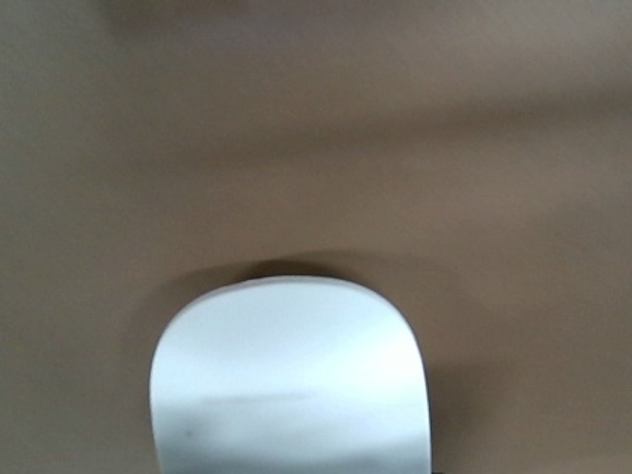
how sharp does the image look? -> pretty soft and blurry
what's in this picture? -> a shiny white or silvery object with a rounded top pokes up from the bottom edge, in front of a plain brownish surface with soft shadows.
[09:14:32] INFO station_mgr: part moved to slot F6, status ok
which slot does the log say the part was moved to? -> the part was moved to slot F6.
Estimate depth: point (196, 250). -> 126 millimeters.
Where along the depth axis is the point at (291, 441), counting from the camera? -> 122 millimeters.
